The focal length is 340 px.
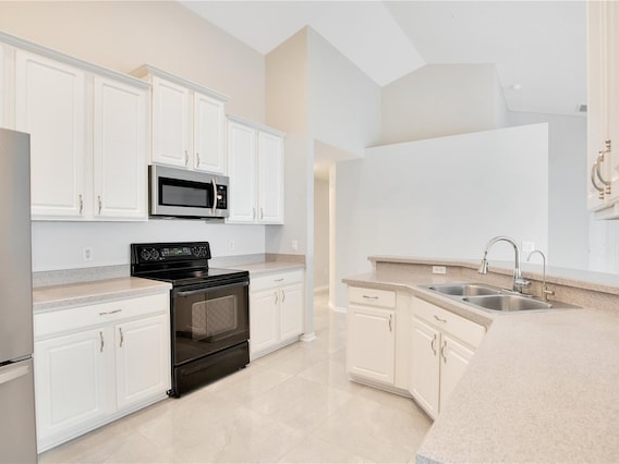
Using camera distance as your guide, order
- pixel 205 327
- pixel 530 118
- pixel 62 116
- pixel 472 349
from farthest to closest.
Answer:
1. pixel 530 118
2. pixel 205 327
3. pixel 62 116
4. pixel 472 349

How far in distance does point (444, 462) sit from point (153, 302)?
2357mm

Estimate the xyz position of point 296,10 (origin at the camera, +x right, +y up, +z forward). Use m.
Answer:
(-0.14, 2.51, 3.87)

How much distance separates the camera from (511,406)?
0.75 meters

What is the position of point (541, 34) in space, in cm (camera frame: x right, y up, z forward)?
(273, 233, 400)

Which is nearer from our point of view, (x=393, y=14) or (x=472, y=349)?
(x=472, y=349)

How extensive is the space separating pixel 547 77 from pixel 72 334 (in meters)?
6.39

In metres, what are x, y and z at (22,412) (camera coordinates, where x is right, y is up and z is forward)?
(-1.41, -0.89, 1.69)

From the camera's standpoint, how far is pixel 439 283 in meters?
2.59

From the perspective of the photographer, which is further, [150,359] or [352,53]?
[352,53]

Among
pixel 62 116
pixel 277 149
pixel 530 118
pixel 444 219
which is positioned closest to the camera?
pixel 62 116

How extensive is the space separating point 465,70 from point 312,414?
5.27 metres

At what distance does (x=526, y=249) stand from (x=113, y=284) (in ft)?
14.8

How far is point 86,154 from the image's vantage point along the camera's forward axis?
2.39 metres

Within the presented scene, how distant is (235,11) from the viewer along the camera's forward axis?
368 cm

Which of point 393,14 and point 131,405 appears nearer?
point 131,405

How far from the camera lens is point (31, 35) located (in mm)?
2416

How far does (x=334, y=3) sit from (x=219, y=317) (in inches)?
144

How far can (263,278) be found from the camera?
3.51 meters

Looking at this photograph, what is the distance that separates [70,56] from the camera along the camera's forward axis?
7.42 ft

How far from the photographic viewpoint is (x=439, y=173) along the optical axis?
4.86m

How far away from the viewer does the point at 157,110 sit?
2.81m

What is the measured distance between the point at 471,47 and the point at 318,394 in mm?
4792
